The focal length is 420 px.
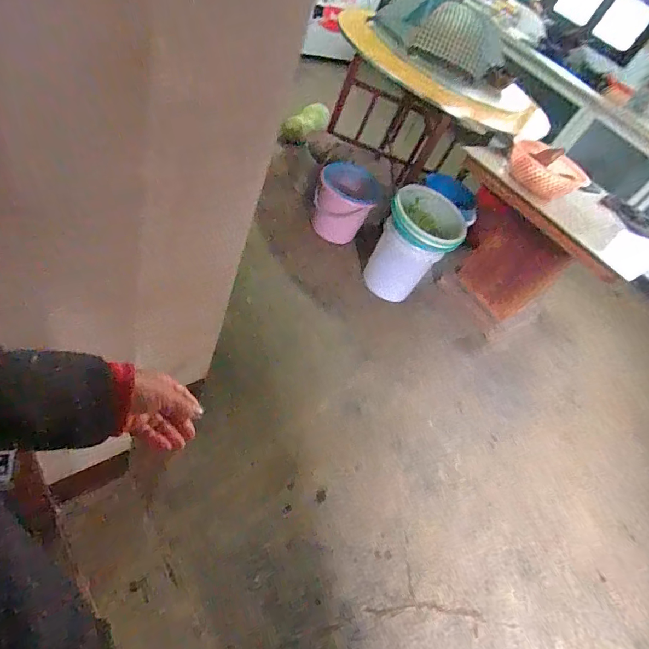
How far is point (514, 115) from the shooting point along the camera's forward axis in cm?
209.4

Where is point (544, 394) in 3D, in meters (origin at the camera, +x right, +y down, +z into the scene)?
(1.035, 0.331, 1.986)

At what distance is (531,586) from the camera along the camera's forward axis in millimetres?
1402

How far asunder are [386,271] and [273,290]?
20.06 inches

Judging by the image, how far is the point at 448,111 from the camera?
2036 millimetres

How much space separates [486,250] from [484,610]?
1498 millimetres

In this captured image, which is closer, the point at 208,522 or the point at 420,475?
the point at 208,522

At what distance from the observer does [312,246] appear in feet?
7.281

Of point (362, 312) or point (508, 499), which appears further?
point (362, 312)

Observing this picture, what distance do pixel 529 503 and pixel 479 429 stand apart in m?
0.323

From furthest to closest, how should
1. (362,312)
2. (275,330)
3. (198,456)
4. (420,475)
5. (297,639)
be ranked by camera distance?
1. (362,312)
2. (275,330)
3. (420,475)
4. (198,456)
5. (297,639)

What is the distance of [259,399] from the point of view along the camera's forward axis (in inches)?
60.83

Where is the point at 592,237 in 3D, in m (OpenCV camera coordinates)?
(1.207, -0.391, 1.900)

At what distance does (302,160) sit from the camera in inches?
93.62

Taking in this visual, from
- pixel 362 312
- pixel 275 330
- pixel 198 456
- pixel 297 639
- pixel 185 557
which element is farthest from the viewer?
pixel 362 312

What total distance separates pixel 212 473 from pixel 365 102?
2.008 metres

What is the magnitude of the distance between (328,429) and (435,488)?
0.445 metres

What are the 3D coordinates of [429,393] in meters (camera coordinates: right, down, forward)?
(0.451, 0.294, 1.807)

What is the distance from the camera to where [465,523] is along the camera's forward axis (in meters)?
1.474

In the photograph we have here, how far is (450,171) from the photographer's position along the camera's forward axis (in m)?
2.362

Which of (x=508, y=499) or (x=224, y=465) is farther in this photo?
(x=508, y=499)

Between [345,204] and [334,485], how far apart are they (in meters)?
1.234

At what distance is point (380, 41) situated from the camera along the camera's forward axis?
6.920ft
